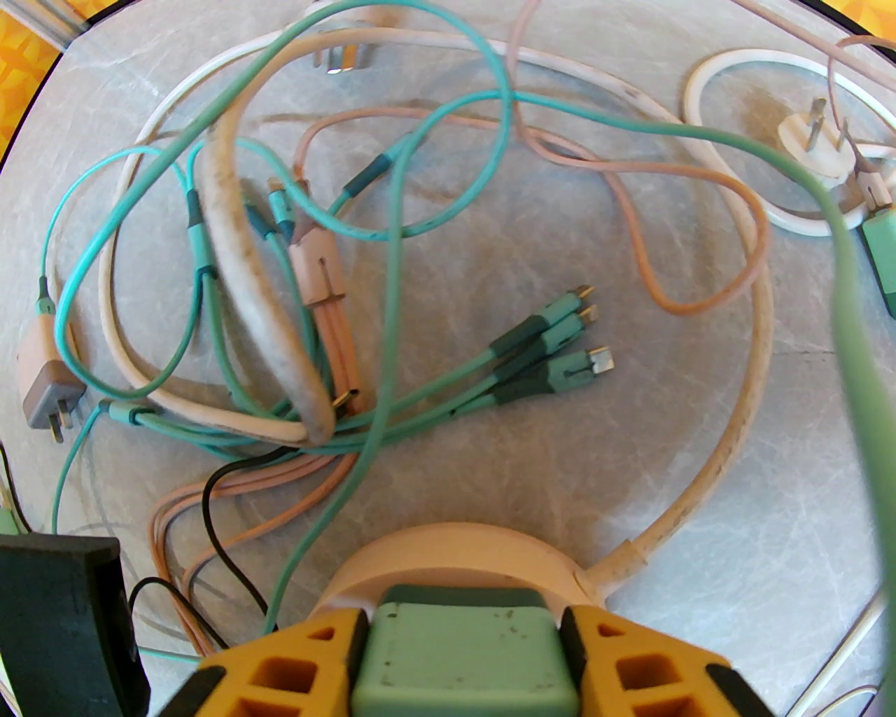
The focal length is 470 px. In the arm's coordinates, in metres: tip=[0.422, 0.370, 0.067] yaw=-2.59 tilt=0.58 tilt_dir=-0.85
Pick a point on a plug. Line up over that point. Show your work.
Plug: pixel (64, 389)
Spot straight below the gripper: (460, 618)
Error right in the picture ≈ -0.195 m
Error up in the picture ≈ 0.055 m
Picture right, in the arm's axes = (cos(yaw), sin(yaw)) = (cos(-2.59), sin(-2.59)) = (-0.852, -0.524)
Picture up, in the arm's axes = (-sin(yaw), cos(yaw)) = (0.524, -0.852)
Move = error right · picture right + error up · picture up = -0.195 · (-0.852, -0.524) + 0.055 · (0.524, -0.852) = (0.195, 0.055) m
New position = tip + move = (0.422, 0.370) + (0.195, 0.055) = (0.617, 0.425) m
Distance to move = √(0.195² + 0.055²) = 0.203 m
Lined up already (within 0.02 m)? 0.203 ≥ 0.02, so no
